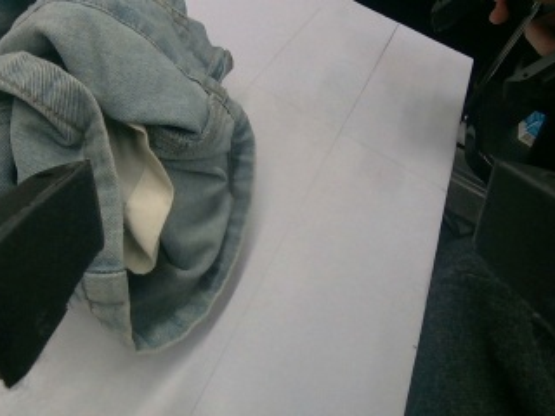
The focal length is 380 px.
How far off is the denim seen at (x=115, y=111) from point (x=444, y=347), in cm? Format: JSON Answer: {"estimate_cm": 23.4}
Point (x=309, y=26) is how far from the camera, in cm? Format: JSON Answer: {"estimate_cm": 42.6}
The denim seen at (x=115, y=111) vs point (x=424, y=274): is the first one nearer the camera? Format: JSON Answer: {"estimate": true}
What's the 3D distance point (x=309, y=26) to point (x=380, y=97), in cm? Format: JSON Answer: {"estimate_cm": 12.2}
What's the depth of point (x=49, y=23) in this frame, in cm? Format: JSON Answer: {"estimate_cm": 14.4}
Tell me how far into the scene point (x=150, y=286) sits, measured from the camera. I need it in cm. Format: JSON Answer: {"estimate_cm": 18.7}
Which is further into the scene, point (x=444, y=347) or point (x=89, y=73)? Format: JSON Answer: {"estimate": "point (x=444, y=347)"}
